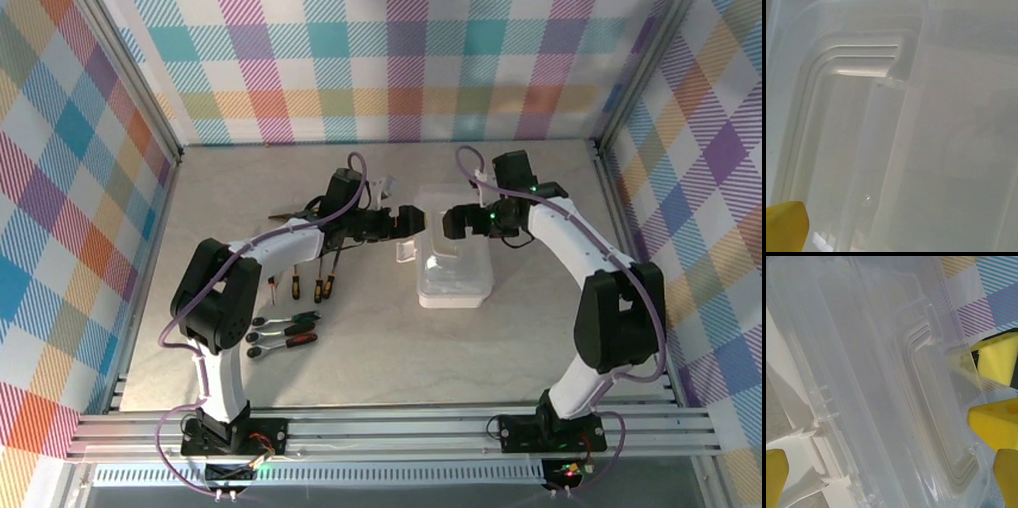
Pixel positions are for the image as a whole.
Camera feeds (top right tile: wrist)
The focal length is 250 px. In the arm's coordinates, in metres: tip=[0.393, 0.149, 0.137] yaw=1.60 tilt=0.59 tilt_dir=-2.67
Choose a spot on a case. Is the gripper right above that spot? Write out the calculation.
Case: pixel (950, 132)
Going straight down, the gripper lands at: (972, 169)
Offset right in the picture ~ -0.018 m
Offset up in the picture ~ 0.032 m
Picture right, in the arm's axes = (cos(yaw), sin(yaw)) = (cos(1.60), sin(1.60)) = (-0.029, 1.000)
Picture up, in the arm's axes = (-sin(yaw), cos(yaw)) = (-1.000, -0.029)
Move = offset right * picture right + offset up * picture up = -0.018 * (-0.029, 1.000) + 0.032 * (-1.000, -0.029) = (-0.031, -0.019) m
Target = tip + move = (0.393, 0.149) + (-0.031, -0.019) = (0.362, 0.130) m
Length of the move = sqrt((-0.031)**2 + (-0.019)**2) = 0.036 m
Lined up (within 0.02 m)? 0.036 >= 0.02, so no
